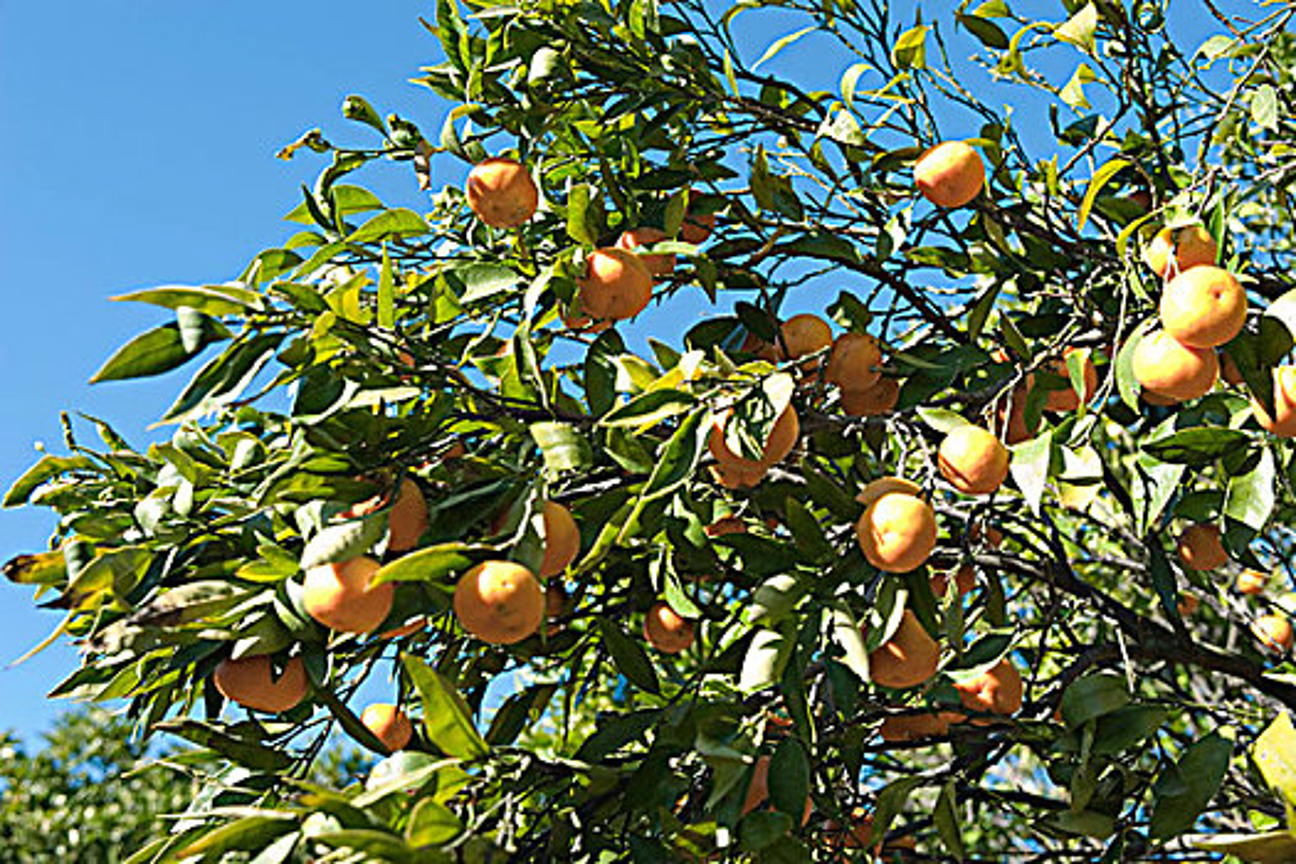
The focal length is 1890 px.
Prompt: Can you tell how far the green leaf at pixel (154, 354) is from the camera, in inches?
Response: 48.0 inches

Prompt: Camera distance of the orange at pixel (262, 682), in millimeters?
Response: 1330 millimeters

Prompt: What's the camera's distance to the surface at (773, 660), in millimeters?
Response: 1332 millimeters

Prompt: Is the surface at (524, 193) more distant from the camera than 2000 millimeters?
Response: no

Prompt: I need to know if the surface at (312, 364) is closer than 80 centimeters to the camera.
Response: no

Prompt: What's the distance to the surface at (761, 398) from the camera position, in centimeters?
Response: 131.6 centimeters

